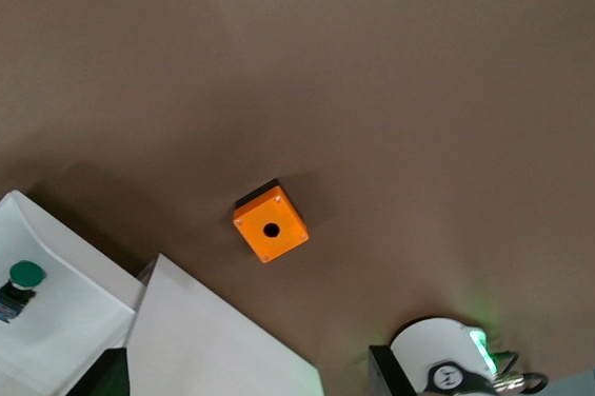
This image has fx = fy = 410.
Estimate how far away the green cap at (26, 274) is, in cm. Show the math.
Real size ≈ 3.6 cm
Edges: (16, 264), (36, 284)
Size in pixels = sqrt((36 - 16)^2 + (284 - 264)^2) = 28 px
Depth = focal length * real size / size in pixels = 410 * 3.6 / 28 = 52.7 cm
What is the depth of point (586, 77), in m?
0.535
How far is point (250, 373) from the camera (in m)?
0.566
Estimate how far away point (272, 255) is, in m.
0.559
